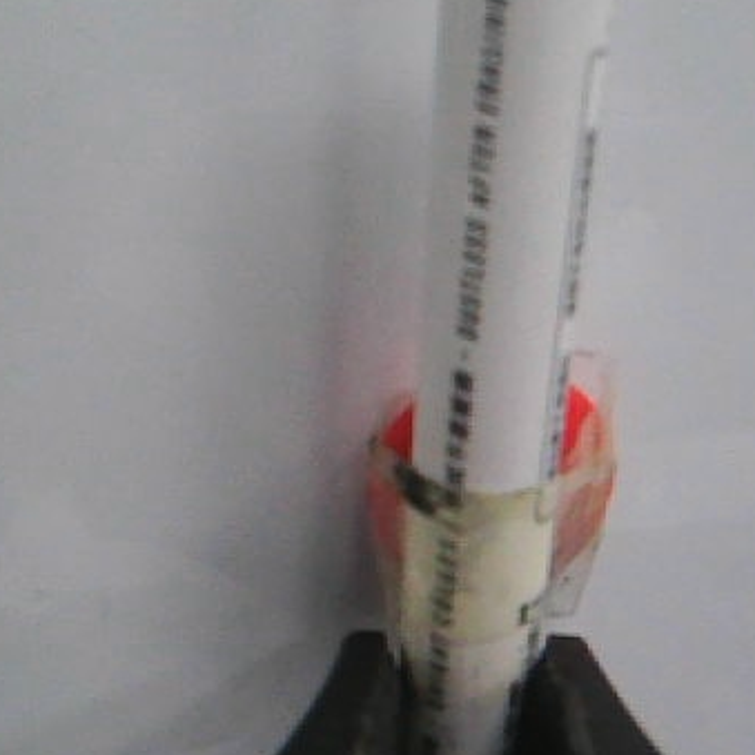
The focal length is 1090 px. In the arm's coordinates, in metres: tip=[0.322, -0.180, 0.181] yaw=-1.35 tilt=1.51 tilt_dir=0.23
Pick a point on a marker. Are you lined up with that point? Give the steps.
Marker: at (524, 3)
Spot straight below the gripper: (464, 715)
Offset right in the image ≈ 0.002 m
Offset up in the image ≈ -0.004 m
Image right, in the arm's axes = (cos(yaw), sin(yaw)) = (cos(-1.35), sin(-1.35)) = (0.219, -0.976)
Image up, in the arm's axes = (-sin(yaw), cos(yaw)) = (0.976, 0.219)
Move = offset right × image right + offset up × image up = 0.002 × (0.219, -0.976) + (-0.004) × (0.976, 0.219) = (-0.003, -0.003) m
Target = tip + move = (0.322, -0.180) + (-0.003, -0.003) = (0.319, -0.183) m
Length of the move = √((-0.003)² + (-0.003)²) = 0.004 m
Lined up (within 0.02 m)? 0.004 < 0.02, so yes
